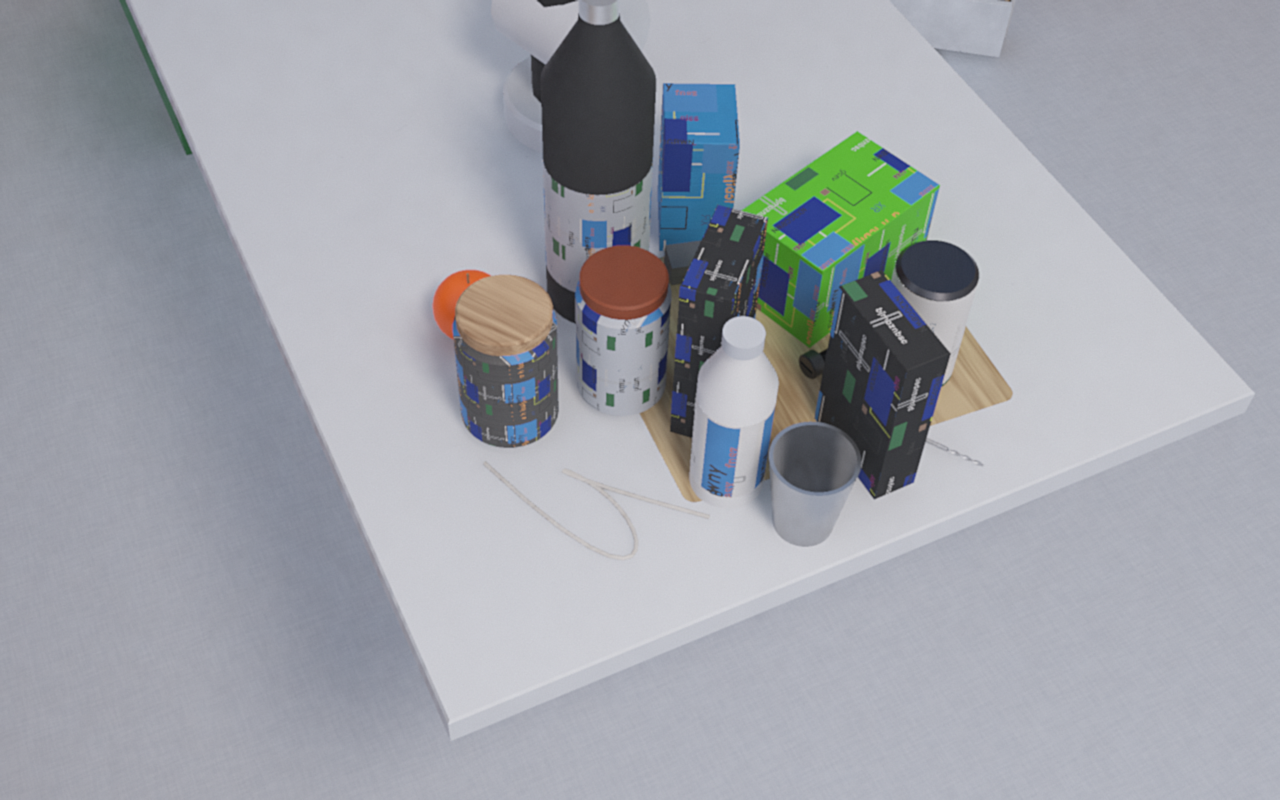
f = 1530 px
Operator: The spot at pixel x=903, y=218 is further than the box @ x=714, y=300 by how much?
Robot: About 0.18 m.
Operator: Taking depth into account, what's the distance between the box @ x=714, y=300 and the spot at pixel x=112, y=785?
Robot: Roughly 1.09 m.
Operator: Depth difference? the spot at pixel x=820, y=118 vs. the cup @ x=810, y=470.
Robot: by 0.31 m
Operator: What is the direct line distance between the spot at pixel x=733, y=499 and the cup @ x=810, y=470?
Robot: My estimate is 0.06 m.
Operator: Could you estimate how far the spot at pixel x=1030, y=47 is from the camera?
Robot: Around 2.70 m.
